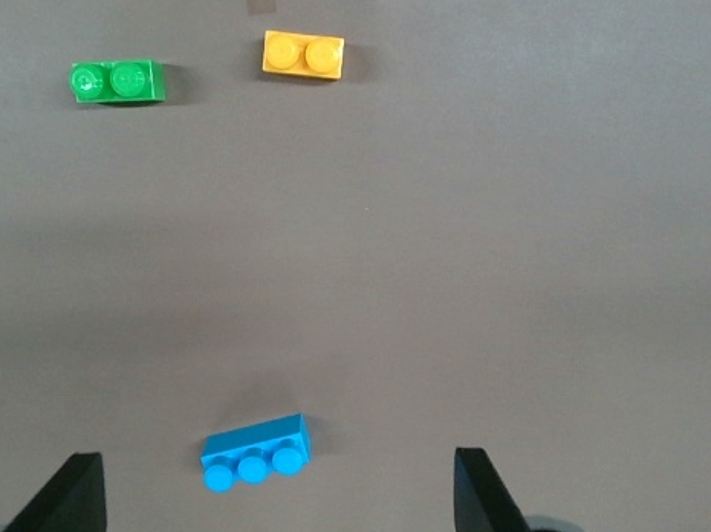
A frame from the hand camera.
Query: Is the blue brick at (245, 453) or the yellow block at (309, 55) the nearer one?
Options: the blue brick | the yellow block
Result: the yellow block
